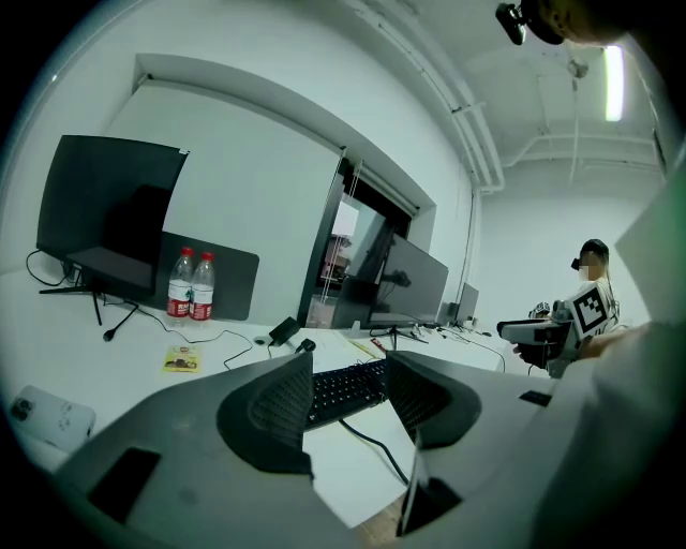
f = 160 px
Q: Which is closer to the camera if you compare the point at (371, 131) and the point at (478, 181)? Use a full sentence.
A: Looking at the point at (371, 131) and the point at (478, 181), the camera sits closer to the point at (371, 131).
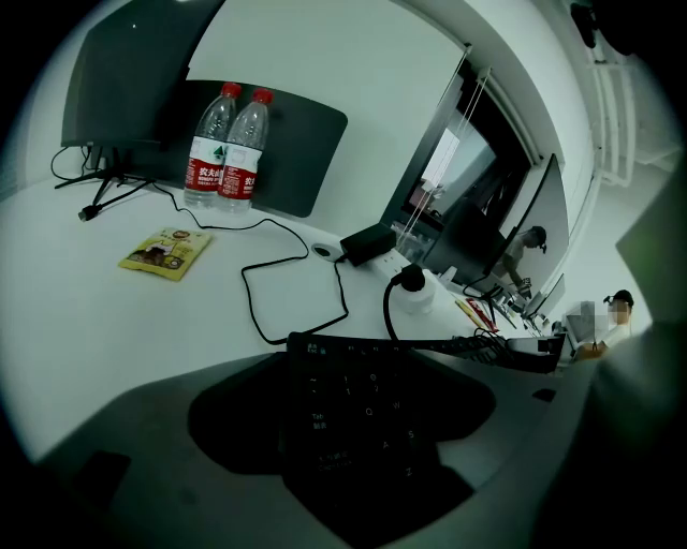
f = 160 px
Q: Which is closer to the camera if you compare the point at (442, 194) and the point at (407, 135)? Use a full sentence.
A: Looking at the point at (442, 194) and the point at (407, 135), the camera sits closer to the point at (407, 135).
